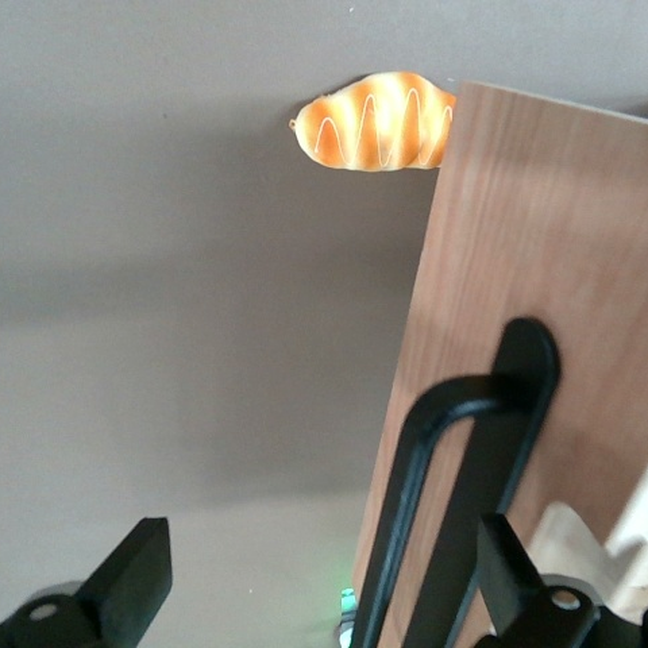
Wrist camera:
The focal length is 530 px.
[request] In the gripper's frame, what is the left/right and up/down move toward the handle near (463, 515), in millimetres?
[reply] Right 52 mm / down 22 mm
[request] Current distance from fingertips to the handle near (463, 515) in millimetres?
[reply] About 64 mm
